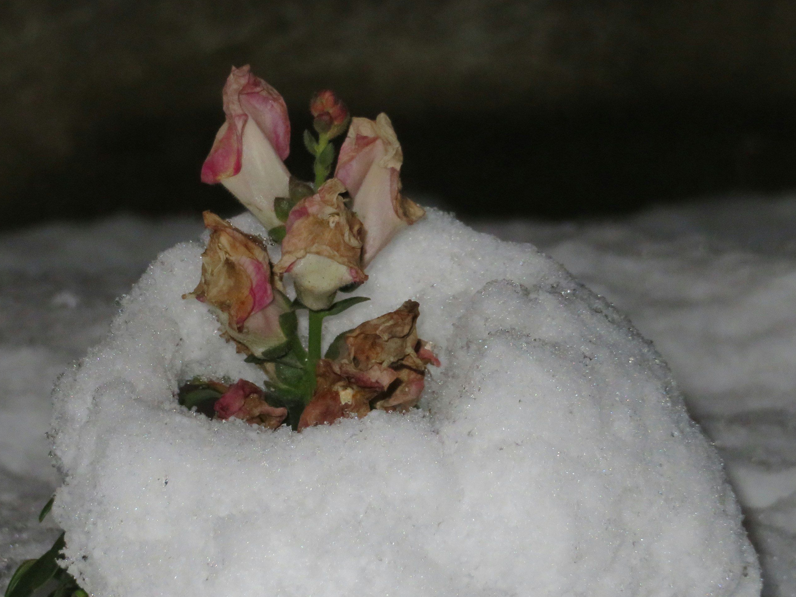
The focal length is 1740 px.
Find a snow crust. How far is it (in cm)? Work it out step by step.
Location: (398, 514)
Edges: (68, 538), (727, 490)
Apparent size = √((727 - 68)² + (538 - 490)²) = 661 px
Real size ≈ 14.0 cm
Depth = focal length × real size / apparent size = 1740 × 14.0 / 661 = 36.9 cm
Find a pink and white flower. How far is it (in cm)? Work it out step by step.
Location: (252, 146)
Edges: (247, 66), (267, 228)
Apparent size = √((267 - 247)² + (228 - 66)²) = 163 px
Real size ≈ 3.7 cm
Depth = focal length × real size / apparent size = 1740 × 3.7 / 163 = 39.5 cm
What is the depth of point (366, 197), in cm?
39.5
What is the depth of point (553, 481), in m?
0.368
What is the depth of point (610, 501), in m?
0.372
